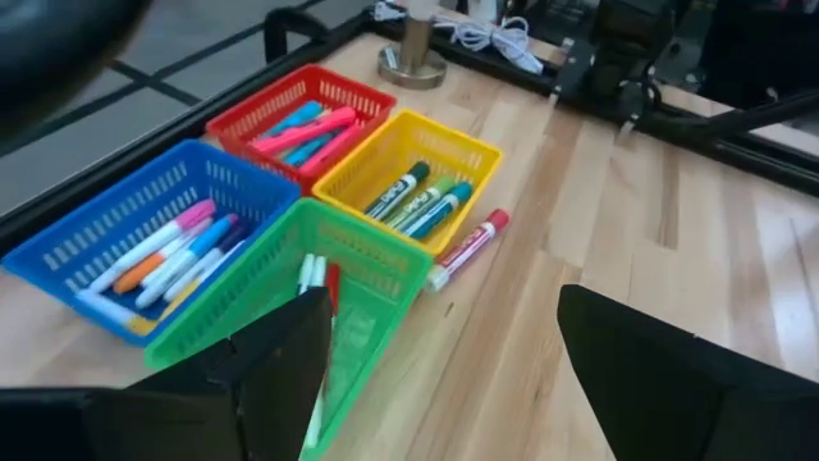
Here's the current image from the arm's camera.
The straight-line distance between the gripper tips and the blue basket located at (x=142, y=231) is 31 centimetres.
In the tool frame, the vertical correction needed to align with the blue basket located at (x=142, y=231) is 5 centimetres down.
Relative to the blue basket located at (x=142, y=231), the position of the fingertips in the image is lower.
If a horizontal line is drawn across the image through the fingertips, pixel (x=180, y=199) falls above it.
